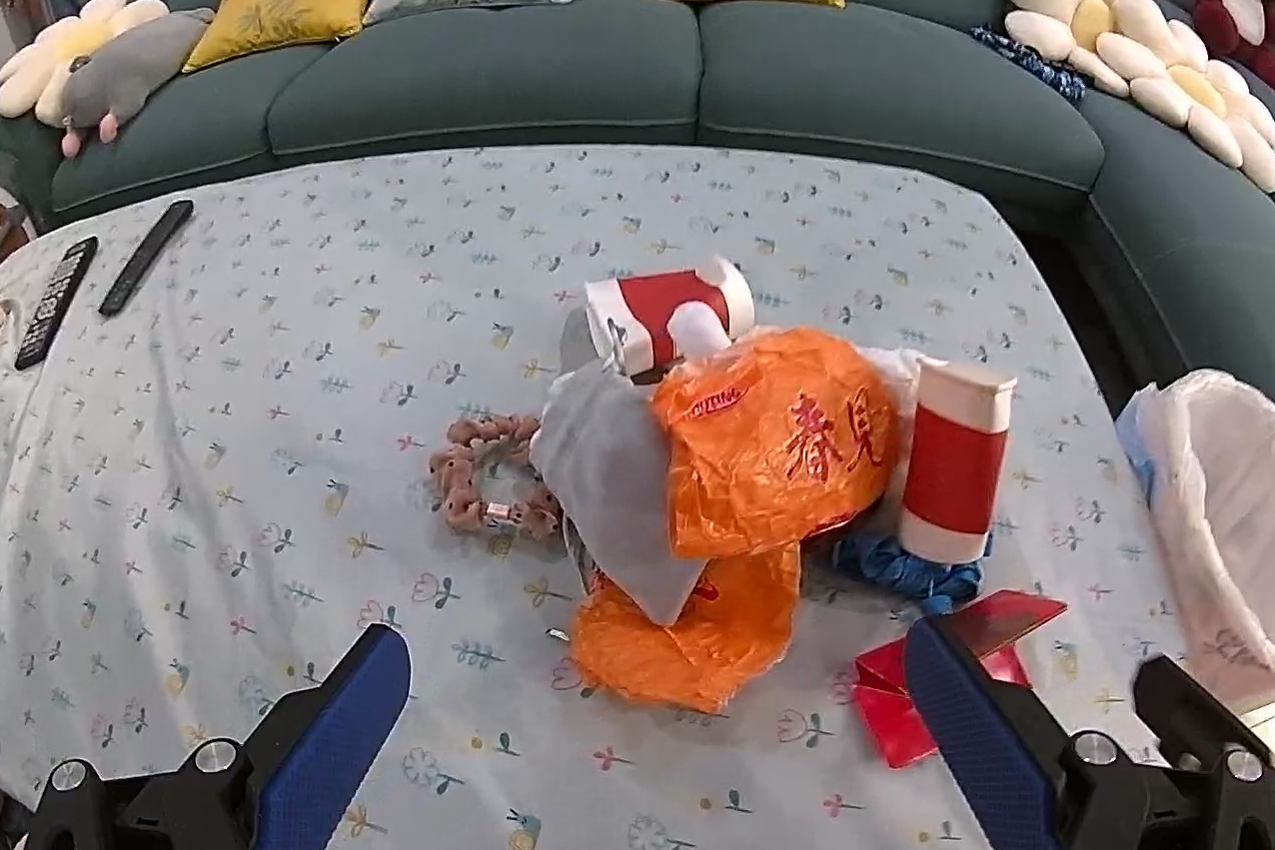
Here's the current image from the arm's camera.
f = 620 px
Input: As the image shows it, is the red packet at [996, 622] left or right of the orange plastic bag at [779, 428]?
[A] left
[B] right
Output: B
Input: In terms of width, is the orange plastic bag at [779, 428] smaller than 200 mm?
[A] No
[B] Yes
Output: B
Input: Could you work out how the red-and-white paper cup at [962, 402] must move to reach the orange plastic bag at [779, 428], in terms of the camera's left/right, up/down and forward/back?
[A] left by 76 mm / down by 11 mm / back by 2 mm
[B] right by 76 mm / down by 11 mm / back by 2 mm
Output: A
Input: In this image, would the floral cloth at [147, 536] be right or left of the red-and-white paper cup?
[A] right
[B] left
Output: B
Input: From what you can see on screen, is the orange plastic bag at [779, 428] up or down from the red packet?
[A] down
[B] up
Output: B
Input: with the red-and-white paper cup as reference, is the floral cloth at [147, 536] up or down in the image
[A] down
[B] up
Output: A
